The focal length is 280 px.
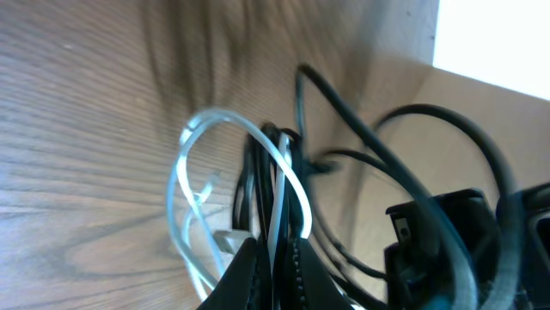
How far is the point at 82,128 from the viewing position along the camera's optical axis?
163 millimetres

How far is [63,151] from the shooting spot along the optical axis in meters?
0.161

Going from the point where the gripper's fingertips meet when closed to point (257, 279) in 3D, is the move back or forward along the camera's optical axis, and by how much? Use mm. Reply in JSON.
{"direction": "back", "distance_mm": 23}

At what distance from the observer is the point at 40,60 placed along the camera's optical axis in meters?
0.134

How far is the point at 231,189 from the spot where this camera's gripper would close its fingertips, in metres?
0.234

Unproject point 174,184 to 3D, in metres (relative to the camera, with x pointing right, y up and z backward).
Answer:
(-0.088, -0.025, -0.238)

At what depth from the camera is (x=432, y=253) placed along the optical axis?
16.7cm

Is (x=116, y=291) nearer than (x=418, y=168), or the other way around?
(x=116, y=291)

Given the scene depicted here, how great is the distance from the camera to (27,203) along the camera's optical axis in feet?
0.521

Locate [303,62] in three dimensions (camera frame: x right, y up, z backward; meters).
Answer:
(0.030, 0.105, -0.315)

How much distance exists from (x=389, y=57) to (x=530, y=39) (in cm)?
35.3

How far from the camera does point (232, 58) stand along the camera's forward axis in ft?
0.750

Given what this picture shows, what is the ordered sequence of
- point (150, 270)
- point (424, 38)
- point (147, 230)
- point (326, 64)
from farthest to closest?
point (424, 38)
point (326, 64)
point (150, 270)
point (147, 230)

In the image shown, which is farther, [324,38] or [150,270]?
[324,38]

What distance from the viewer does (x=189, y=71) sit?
20.3cm

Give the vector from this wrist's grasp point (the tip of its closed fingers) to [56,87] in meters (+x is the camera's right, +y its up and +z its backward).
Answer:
(-0.114, 0.069, -0.048)

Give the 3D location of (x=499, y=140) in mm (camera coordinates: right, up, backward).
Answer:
(645, 42, -801)

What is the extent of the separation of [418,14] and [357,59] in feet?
0.844

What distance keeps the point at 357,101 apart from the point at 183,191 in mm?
376

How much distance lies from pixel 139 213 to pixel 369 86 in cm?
45.4

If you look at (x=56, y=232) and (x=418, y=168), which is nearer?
(x=56, y=232)

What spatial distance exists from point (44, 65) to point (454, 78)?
102.8 cm

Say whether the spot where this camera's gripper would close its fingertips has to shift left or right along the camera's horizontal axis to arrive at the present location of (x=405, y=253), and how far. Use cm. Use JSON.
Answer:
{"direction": "right", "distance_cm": 8.2}

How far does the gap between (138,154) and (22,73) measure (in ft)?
0.275

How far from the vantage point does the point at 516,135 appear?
78.5 centimetres

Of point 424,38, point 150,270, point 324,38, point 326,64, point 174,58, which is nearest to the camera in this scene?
point 174,58

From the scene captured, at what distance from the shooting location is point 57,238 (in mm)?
183
